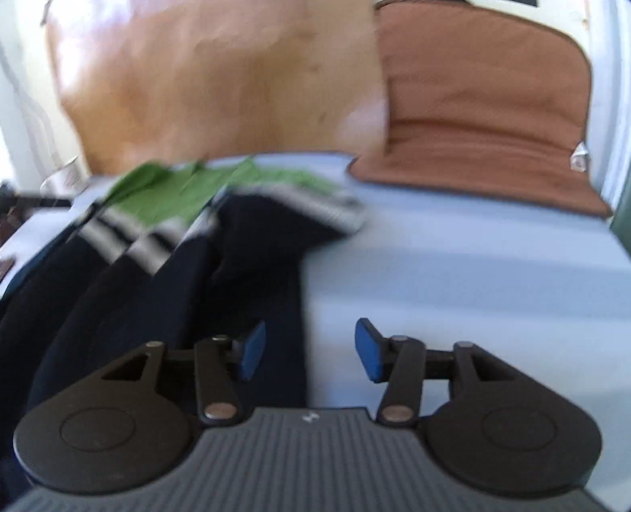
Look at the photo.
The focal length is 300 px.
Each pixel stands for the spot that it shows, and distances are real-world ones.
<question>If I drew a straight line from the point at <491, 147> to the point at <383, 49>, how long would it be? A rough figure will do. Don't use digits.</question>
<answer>seventeen centimetres</answer>
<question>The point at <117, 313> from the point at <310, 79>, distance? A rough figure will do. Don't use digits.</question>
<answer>thirty-five centimetres</answer>
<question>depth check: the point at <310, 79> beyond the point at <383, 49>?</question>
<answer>yes</answer>
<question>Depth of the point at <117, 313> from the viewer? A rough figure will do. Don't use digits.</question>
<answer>nineteen centimetres</answer>
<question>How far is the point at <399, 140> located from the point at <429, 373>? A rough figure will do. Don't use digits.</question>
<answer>thirty-one centimetres</answer>
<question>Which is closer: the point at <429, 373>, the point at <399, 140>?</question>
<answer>the point at <429, 373></answer>
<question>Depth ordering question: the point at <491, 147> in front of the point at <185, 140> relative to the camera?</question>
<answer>yes</answer>
